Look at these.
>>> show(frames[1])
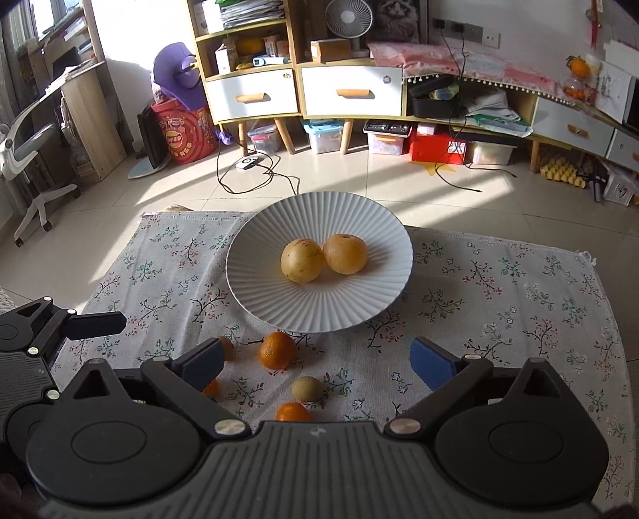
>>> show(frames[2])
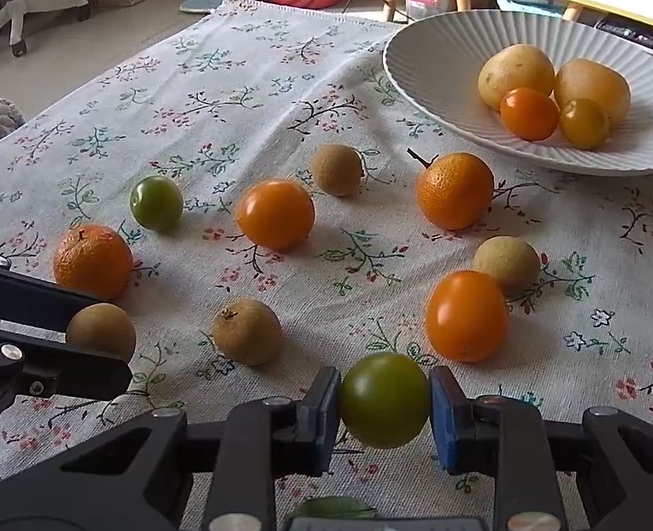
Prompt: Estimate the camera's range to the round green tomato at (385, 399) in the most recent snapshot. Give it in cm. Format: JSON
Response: {"estimate_cm": 12.8}

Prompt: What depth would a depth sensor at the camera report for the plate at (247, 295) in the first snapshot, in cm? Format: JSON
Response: {"estimate_cm": 30.3}

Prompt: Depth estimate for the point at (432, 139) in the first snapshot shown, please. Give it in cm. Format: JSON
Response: {"estimate_cm": 101.0}

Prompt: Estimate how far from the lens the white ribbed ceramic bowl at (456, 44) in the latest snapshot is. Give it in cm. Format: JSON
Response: {"estimate_cm": 32.7}

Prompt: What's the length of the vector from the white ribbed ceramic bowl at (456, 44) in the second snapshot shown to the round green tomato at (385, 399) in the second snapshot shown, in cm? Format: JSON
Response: {"estimate_cm": 28.7}

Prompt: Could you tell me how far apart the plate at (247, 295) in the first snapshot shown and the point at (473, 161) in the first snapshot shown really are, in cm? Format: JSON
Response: {"estimate_cm": 114.5}

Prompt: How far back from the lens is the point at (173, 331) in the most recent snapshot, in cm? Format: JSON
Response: {"estimate_cm": 20.4}

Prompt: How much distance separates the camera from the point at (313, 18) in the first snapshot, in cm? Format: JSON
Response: {"estimate_cm": 80.3}

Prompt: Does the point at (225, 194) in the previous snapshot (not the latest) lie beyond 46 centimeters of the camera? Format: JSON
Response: {"estimate": true}

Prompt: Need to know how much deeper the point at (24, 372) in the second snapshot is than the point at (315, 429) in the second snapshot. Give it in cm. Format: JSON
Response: {"estimate_cm": 2.8}

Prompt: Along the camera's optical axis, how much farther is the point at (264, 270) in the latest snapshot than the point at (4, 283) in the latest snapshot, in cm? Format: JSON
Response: {"estimate_cm": 6.9}

